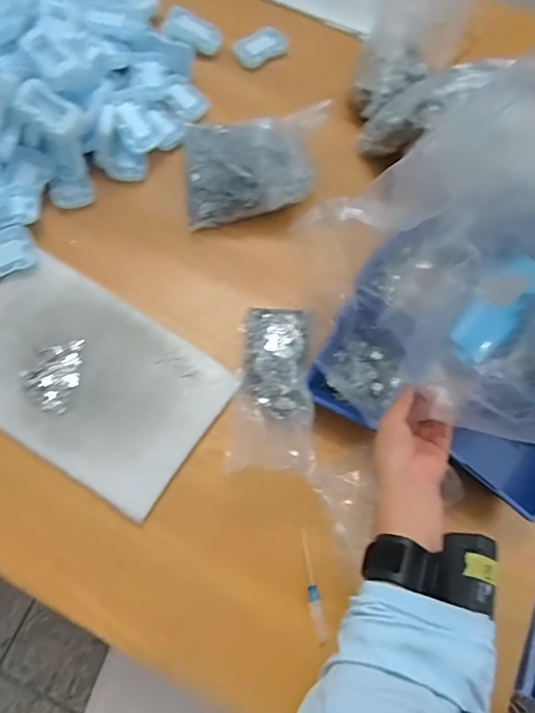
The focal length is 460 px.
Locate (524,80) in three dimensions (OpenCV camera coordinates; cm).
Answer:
(29.1, -31.1, 51.7)

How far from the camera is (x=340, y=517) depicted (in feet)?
1.613

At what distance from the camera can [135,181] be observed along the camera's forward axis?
2.201 feet

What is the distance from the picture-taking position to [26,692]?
1.022m

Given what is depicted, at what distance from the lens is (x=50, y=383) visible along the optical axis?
540 mm

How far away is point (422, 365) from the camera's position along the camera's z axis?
560mm

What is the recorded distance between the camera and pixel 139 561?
1.623ft

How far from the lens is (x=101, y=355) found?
1.868 feet

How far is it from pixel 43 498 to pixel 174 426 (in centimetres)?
16.3

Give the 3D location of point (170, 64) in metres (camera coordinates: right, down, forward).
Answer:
(-0.152, -0.457, 0.717)

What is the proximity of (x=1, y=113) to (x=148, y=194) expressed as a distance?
19.7 centimetres

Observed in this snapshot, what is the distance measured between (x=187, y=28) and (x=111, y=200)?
12.74 inches

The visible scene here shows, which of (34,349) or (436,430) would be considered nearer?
(436,430)

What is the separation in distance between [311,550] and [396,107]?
0.590 meters

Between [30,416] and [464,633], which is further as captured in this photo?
[30,416]

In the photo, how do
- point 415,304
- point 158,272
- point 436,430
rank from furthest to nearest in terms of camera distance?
point 158,272
point 415,304
point 436,430

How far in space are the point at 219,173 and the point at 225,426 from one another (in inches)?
13.03

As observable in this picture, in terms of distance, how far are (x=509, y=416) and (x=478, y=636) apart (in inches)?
11.88

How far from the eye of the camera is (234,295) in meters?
0.626

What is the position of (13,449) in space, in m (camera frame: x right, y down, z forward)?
(-0.298, 0.109, 0.536)

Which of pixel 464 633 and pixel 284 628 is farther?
pixel 284 628

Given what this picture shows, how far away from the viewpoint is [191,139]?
0.646 metres

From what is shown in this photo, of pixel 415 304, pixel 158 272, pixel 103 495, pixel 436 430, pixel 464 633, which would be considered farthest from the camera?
pixel 158 272
